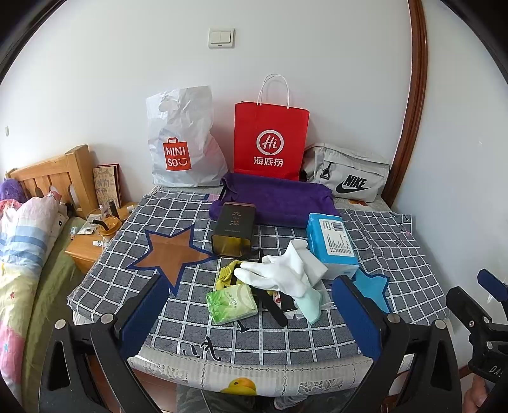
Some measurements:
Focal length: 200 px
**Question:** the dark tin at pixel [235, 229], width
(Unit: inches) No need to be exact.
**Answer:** That'd be about 3in.

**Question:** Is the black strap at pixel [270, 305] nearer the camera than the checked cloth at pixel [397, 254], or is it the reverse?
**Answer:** The black strap.

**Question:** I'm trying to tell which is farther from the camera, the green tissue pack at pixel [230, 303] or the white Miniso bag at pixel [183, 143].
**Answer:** The white Miniso bag lies farther out.

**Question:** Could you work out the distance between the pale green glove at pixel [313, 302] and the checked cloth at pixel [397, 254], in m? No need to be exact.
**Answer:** About 0.35m.

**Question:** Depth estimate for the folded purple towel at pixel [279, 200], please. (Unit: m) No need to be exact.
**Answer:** It's 0.59m away.

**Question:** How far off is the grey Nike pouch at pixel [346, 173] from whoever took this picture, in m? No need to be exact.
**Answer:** Maybe 0.60m.

